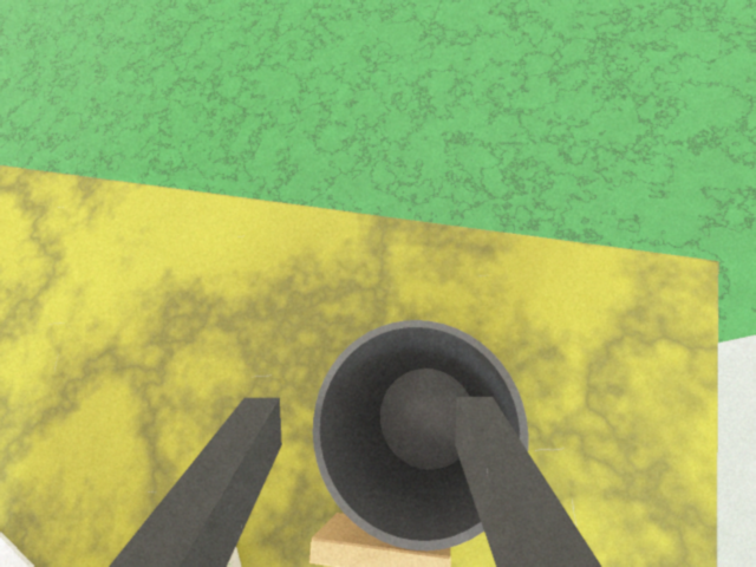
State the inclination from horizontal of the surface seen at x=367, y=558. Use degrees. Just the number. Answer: 0
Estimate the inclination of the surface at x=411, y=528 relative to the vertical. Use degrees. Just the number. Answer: 3
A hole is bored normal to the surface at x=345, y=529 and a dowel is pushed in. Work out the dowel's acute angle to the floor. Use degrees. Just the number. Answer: 0
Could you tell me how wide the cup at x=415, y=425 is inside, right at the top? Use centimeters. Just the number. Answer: 7.4
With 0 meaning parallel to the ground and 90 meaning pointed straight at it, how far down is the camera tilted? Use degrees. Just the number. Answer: 70
